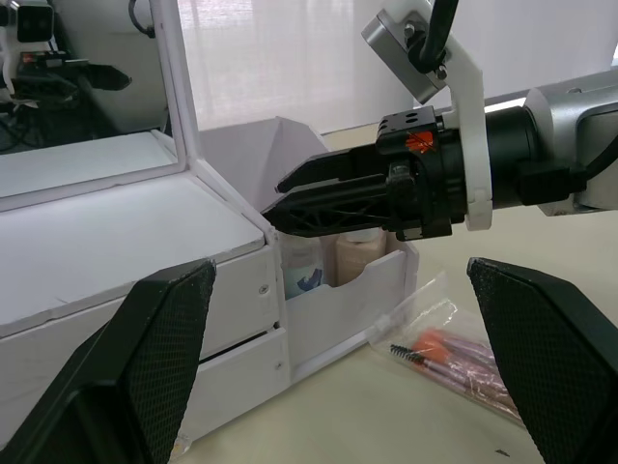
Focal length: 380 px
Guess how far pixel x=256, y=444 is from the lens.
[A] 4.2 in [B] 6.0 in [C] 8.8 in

[C] 8.8 in

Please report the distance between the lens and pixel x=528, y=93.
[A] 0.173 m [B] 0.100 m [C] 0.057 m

[A] 0.173 m

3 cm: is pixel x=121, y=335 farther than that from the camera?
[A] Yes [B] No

[A] Yes

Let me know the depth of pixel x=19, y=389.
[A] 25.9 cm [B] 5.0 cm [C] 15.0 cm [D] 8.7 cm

[C] 15.0 cm

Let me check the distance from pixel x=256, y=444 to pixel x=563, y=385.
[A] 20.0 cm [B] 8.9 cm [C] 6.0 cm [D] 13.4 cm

[A] 20.0 cm

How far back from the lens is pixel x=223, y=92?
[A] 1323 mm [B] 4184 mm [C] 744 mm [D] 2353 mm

[C] 744 mm

